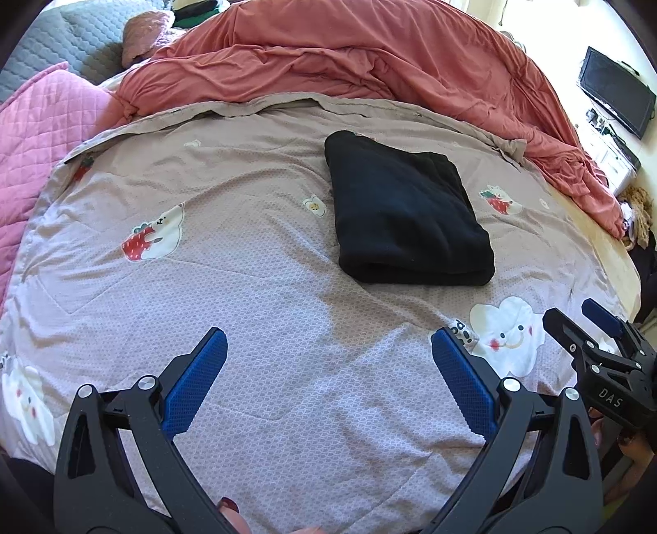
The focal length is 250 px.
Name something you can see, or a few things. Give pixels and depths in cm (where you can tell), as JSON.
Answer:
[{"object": "lilac cartoon-print quilt", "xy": [246, 296], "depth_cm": 23.1}, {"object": "black garment", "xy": [406, 214], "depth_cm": 24.5}, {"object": "dark monitor", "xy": [616, 99]}, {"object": "rumpled red duvet", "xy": [349, 60], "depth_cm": 47.2}, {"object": "pink quilted cushion", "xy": [46, 123]}]

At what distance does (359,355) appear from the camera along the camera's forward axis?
8.20 inches

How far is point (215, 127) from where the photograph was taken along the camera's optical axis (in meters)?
0.417

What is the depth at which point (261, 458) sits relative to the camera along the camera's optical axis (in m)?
0.144

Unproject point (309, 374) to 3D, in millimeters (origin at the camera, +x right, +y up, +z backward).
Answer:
(-15, -91, -193)

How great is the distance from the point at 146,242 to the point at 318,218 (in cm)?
22.1

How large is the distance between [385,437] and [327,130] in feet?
1.553

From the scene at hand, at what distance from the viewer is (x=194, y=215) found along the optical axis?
288 millimetres

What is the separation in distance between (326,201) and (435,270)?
0.166 meters

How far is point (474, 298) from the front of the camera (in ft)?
0.871

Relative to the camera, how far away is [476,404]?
0.064 metres

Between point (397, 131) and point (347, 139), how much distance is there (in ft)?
0.679

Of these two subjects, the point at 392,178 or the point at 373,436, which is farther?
the point at 392,178

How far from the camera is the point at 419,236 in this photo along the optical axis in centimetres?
24.2

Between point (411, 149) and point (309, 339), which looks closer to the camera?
point (309, 339)

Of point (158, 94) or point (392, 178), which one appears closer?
point (392, 178)

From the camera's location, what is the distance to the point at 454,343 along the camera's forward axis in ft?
0.300

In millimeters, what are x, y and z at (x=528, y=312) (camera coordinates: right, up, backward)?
(264, -66, -250)
